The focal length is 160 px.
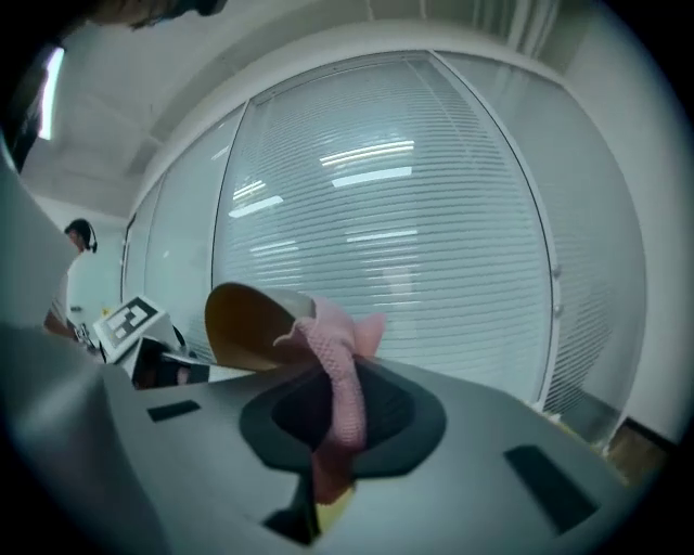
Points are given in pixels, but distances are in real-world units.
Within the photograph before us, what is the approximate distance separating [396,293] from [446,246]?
0.160 m

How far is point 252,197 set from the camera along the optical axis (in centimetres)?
48.7

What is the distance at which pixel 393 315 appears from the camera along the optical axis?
367 millimetres

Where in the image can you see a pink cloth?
(331,347)

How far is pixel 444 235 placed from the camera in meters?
0.345

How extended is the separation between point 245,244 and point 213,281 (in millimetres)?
206

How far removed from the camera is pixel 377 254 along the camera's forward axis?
382 millimetres

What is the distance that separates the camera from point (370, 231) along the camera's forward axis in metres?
0.389

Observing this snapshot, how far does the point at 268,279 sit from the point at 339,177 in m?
0.355

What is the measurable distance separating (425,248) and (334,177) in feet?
1.025

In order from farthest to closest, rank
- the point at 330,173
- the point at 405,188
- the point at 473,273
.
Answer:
the point at 330,173 > the point at 405,188 > the point at 473,273

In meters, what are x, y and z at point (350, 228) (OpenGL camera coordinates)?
(0.006, 0.121, -0.401)

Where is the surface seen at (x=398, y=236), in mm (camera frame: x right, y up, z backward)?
(118, 94, -372)

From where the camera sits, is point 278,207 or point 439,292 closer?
point 439,292

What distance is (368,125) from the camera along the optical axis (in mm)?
404

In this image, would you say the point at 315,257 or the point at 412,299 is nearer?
the point at 412,299

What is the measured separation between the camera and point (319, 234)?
42.0cm

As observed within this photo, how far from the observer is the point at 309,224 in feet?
1.404

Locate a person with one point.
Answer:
(71,270)
